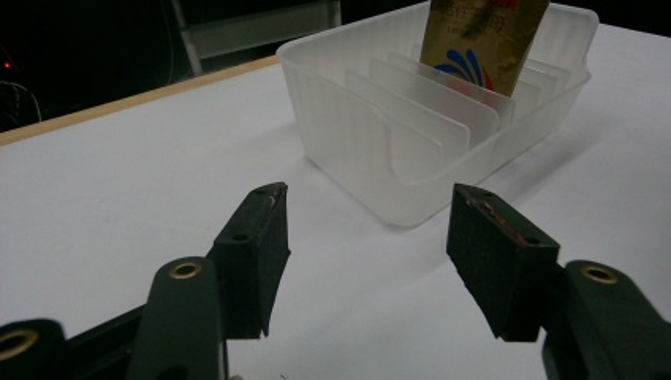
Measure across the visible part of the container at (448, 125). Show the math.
Actual size ≈ 24.6 cm
Edge pixels: (304, 147), (584, 66)
Size in pixels = sqrt((584 - 304)^2 + (147 - 66)^2) = 291 px
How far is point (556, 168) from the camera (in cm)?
28.0
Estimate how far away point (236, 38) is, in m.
1.672
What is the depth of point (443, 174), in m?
0.211
